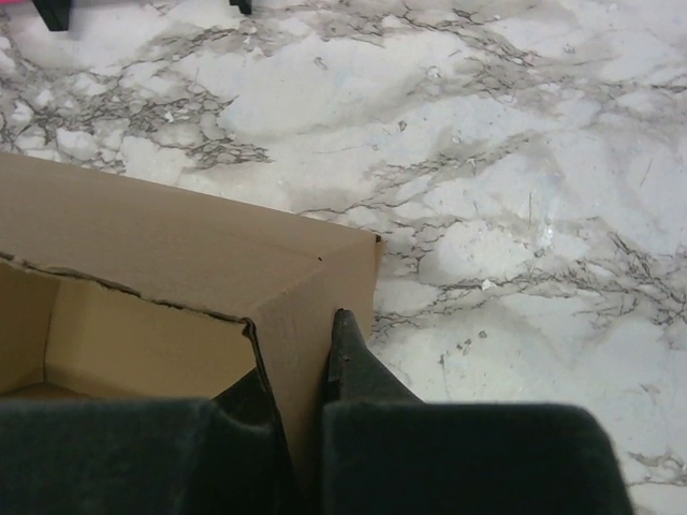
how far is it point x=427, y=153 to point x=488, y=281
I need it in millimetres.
105 mm
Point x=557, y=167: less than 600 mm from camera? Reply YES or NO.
YES
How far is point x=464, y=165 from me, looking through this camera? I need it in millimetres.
342 mm
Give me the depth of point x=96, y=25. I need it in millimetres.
379 mm
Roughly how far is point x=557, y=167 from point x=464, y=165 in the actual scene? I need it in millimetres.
66 mm
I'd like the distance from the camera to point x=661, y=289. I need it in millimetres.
326 mm
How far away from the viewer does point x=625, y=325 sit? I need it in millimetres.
330 mm
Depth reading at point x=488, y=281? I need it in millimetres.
342 mm
